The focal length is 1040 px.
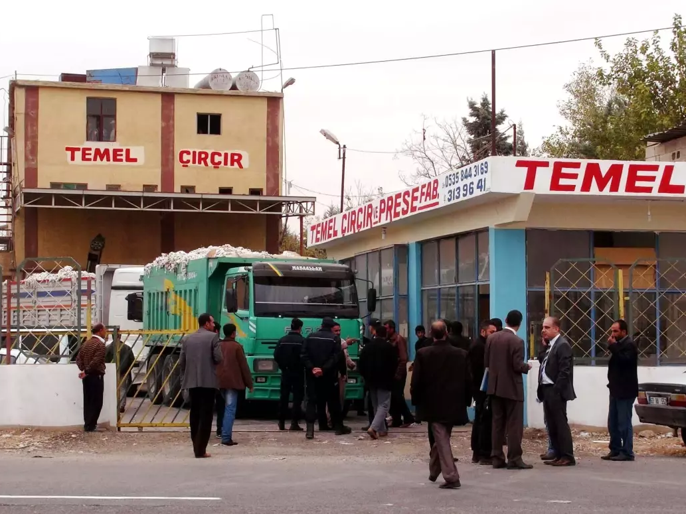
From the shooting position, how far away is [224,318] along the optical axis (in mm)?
19195

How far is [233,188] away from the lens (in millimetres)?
42328

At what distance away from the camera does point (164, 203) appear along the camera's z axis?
40493mm

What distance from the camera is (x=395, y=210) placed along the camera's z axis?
2178cm

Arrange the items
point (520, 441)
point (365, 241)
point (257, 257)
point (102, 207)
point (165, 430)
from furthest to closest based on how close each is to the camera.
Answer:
point (102, 207)
point (365, 241)
point (257, 257)
point (165, 430)
point (520, 441)

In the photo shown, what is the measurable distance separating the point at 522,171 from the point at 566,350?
5.19m

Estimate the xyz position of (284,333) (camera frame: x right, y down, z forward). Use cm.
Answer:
(-102, 133, 1810)

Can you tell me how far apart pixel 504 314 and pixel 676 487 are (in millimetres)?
7265

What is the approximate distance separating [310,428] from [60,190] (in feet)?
79.4

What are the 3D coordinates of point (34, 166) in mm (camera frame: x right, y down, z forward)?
(-11902, -3488, 40198)

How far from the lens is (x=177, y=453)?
13.7 m

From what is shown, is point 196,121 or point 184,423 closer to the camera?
point 184,423

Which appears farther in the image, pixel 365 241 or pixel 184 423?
pixel 365 241

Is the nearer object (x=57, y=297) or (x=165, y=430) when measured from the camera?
(x=165, y=430)

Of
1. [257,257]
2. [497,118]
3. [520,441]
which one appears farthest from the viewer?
[497,118]

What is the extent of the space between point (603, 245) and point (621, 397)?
5.67 m

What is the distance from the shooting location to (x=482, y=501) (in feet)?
31.2

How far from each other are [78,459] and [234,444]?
8.30 feet

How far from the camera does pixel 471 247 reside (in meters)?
19.2

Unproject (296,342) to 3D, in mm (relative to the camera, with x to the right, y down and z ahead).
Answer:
(-729, 1343, 16300)

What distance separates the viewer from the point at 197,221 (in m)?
42.5

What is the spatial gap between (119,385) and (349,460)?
4.93 m

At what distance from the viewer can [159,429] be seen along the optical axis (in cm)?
1665
